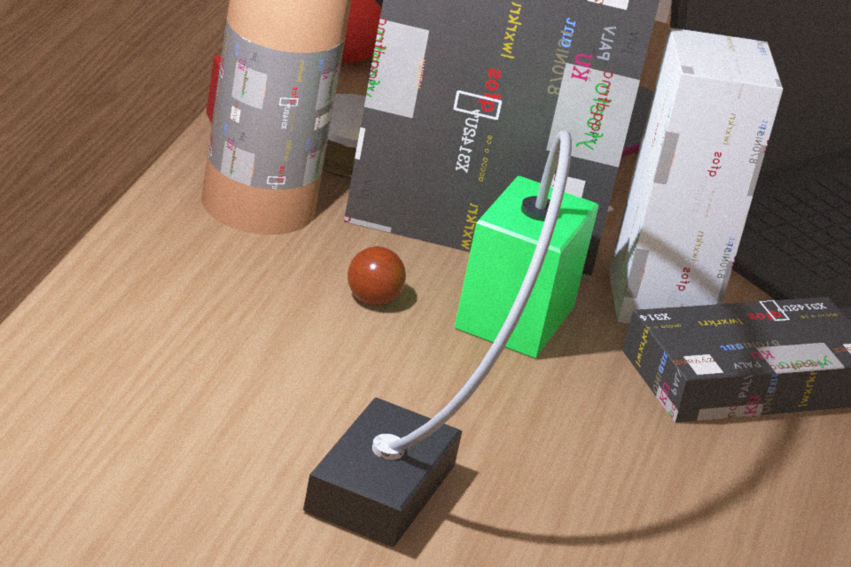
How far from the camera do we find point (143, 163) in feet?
11.245

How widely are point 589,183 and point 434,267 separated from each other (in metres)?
0.132

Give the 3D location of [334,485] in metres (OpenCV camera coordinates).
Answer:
(-0.057, 0.127, 1.488)

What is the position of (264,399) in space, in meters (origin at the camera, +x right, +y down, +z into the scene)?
(-0.109, 0.078, 1.606)

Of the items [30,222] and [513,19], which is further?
[30,222]

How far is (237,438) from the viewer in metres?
1.563

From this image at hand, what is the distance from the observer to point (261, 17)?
1.695 m

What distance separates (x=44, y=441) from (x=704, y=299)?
516 millimetres

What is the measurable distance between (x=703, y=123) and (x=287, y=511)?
0.421 meters

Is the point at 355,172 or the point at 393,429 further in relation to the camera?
the point at 355,172

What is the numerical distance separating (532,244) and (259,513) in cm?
29.8

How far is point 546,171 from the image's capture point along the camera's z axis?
1661 mm

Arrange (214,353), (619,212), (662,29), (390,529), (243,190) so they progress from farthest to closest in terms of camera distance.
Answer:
(662,29), (619,212), (243,190), (214,353), (390,529)

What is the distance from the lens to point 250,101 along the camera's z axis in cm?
173.0

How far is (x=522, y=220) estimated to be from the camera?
1.683m

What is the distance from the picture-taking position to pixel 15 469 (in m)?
1.494

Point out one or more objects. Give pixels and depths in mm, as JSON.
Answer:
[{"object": "box", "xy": [743, 357], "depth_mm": 1684}]

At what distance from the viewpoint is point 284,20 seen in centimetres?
169.1
